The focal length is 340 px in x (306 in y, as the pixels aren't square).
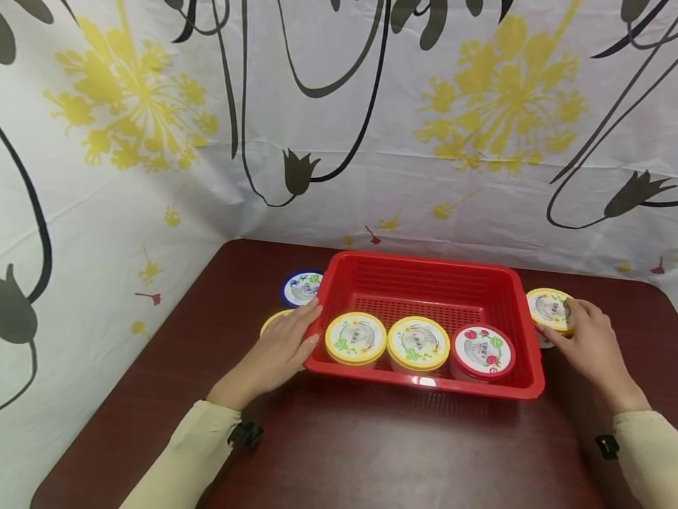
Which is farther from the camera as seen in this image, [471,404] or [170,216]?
[170,216]

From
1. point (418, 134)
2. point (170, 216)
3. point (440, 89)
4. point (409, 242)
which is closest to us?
point (440, 89)

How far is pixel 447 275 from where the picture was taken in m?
0.62

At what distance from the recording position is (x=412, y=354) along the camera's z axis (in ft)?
1.62

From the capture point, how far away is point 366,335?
52.8 cm

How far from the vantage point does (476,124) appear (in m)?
0.51

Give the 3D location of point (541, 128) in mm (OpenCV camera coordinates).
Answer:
(314, -218, 495)

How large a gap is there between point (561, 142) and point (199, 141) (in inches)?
23.97

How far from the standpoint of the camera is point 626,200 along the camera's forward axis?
1.805 ft

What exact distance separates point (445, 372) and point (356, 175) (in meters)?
0.42

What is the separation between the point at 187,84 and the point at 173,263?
1.148 ft

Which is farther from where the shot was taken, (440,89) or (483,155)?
(483,155)

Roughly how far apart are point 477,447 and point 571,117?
55.7cm

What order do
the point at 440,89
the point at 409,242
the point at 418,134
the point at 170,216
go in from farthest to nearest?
1. the point at 409,242
2. the point at 170,216
3. the point at 418,134
4. the point at 440,89

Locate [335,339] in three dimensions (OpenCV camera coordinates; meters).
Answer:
(-0.004, 0.146, 0.525)

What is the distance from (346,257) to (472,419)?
0.36m

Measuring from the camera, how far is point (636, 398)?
38.9 centimetres

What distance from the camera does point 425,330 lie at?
524mm

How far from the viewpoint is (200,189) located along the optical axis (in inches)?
26.34

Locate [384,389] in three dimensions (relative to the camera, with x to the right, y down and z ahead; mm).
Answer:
(75, 244, 544)

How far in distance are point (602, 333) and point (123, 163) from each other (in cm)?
76.6

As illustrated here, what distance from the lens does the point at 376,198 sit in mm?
658

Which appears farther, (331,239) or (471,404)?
(331,239)
